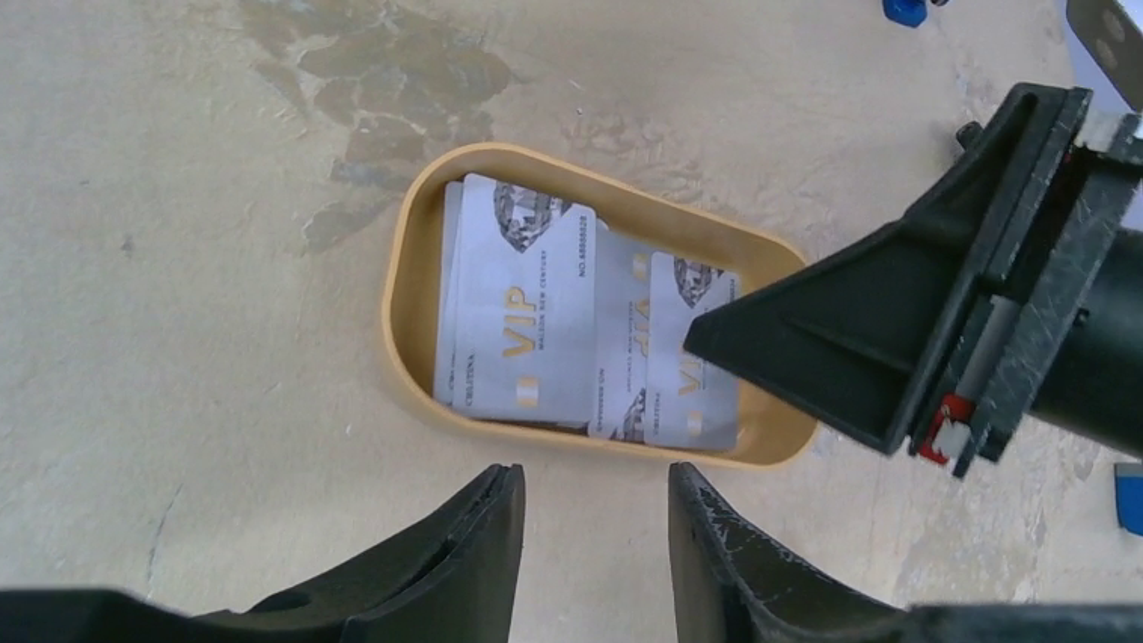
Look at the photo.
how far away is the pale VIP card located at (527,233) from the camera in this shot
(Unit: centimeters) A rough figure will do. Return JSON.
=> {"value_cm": 25}
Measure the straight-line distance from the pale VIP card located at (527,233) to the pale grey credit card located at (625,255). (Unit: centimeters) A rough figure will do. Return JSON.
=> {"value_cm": 5}
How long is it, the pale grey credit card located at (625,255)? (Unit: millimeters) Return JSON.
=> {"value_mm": 85}
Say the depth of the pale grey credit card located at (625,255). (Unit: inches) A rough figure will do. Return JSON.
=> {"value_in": 11}
